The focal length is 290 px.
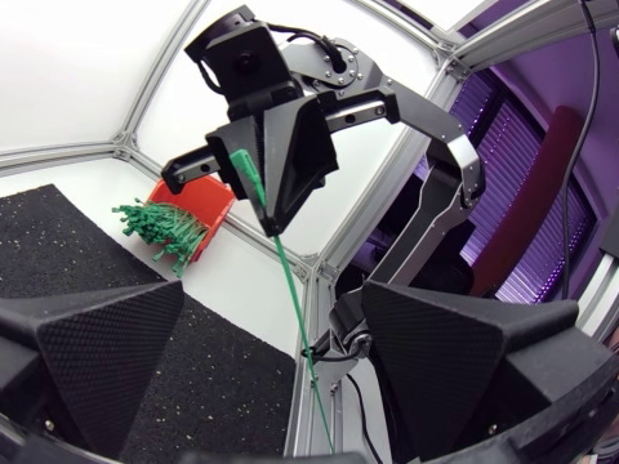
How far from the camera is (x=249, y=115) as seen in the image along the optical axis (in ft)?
0.565

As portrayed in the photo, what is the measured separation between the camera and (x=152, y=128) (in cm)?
74.9

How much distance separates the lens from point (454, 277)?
1.394m

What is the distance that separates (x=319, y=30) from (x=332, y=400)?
85.6 centimetres

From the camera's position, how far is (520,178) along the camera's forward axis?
2350 mm

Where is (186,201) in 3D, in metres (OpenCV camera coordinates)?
(-0.298, -0.072, 0.664)

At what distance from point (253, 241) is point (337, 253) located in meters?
0.237

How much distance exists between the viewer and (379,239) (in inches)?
74.51

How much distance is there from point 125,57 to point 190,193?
0.413 meters

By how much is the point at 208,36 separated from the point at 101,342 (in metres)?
0.228

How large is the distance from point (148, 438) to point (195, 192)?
573mm

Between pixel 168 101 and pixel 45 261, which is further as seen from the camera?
pixel 168 101

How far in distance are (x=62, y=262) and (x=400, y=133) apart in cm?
80.5

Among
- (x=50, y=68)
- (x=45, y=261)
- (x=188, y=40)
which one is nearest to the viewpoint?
(x=45, y=261)

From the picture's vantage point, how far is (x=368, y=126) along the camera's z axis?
74.4cm

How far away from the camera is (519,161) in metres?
2.307

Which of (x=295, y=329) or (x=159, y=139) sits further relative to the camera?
(x=159, y=139)

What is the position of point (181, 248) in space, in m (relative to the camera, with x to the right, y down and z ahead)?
(-0.208, 0.029, 0.445)

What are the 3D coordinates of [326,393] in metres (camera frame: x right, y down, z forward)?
(0.035, 0.264, 0.427)

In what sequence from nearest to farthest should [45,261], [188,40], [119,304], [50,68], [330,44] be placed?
1. [119,304]
2. [330,44]
3. [45,261]
4. [50,68]
5. [188,40]

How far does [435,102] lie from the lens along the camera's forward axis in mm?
683

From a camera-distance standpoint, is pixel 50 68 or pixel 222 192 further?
pixel 222 192

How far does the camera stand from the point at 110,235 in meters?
0.449
